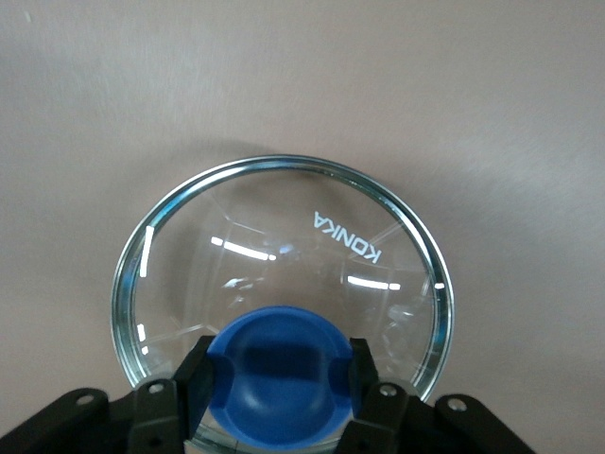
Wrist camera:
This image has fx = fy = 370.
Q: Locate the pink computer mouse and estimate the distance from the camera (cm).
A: I can't answer that: there isn't a pink computer mouse in the photo.
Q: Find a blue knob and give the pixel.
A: (280, 374)
